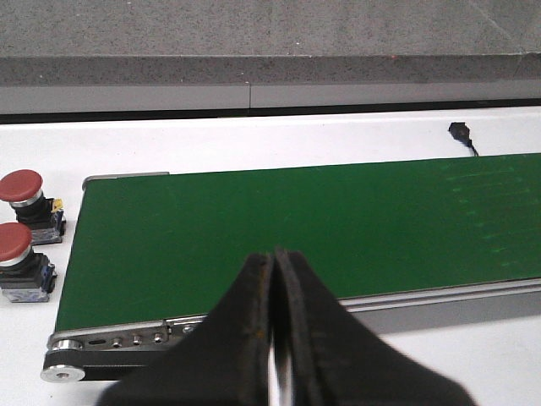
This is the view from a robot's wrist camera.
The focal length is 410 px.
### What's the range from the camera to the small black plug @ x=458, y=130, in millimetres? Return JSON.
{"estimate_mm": 579}

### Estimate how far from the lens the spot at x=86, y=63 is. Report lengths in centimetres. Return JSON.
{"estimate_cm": 50.1}

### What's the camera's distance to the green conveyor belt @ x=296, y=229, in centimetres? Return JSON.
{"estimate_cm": 36.5}

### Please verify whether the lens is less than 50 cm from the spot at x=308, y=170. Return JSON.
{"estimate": true}

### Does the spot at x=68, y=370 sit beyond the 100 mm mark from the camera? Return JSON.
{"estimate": true}

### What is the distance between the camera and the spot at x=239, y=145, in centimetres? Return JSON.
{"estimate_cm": 54.5}

